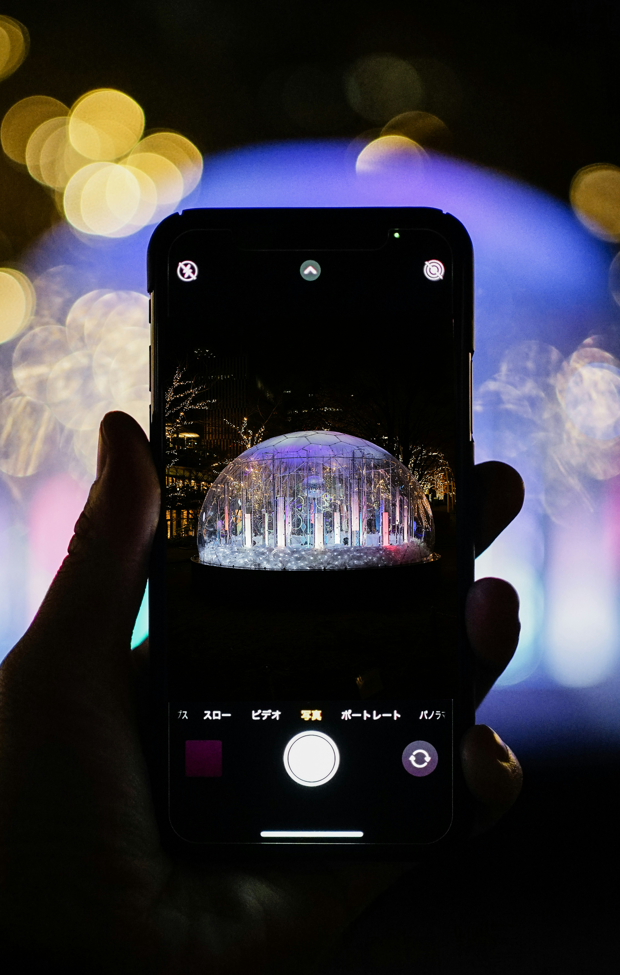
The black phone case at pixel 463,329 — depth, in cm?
15.0 cm.
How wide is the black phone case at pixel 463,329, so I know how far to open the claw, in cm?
7.2 cm.
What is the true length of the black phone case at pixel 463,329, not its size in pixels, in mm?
149 mm.
